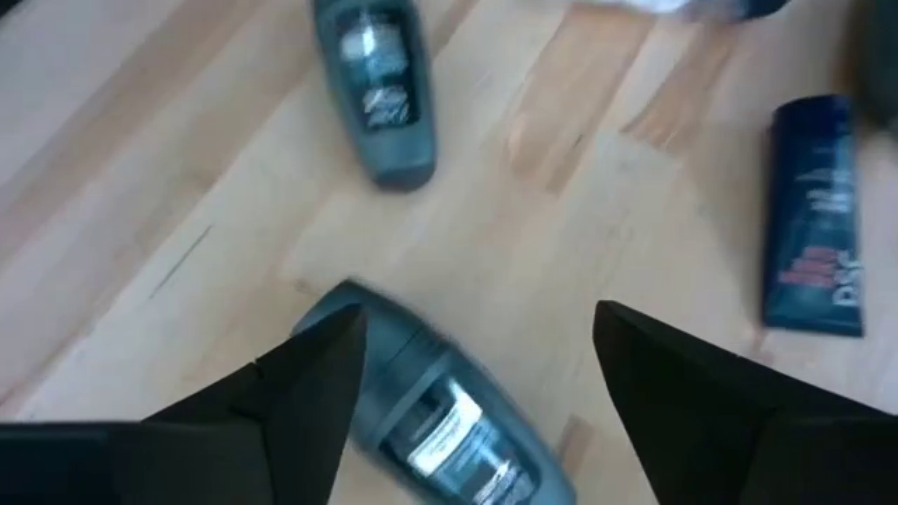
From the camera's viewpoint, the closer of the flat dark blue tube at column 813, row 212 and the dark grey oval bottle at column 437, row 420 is the dark grey oval bottle.
